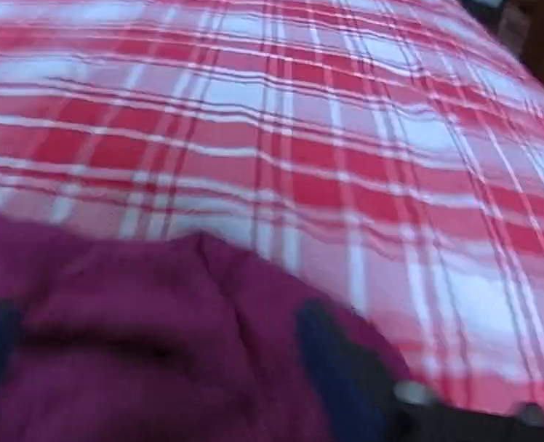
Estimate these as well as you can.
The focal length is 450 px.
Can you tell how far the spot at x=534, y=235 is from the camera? It's 28 cm away.
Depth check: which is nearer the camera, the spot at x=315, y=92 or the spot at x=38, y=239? The spot at x=38, y=239, by the look of it.
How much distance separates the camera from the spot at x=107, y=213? Close to 22 cm.
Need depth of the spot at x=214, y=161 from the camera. Depth: 27 cm.
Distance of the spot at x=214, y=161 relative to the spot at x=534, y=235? Just about 23 cm.
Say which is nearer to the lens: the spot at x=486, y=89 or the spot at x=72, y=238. The spot at x=72, y=238 sits closer.
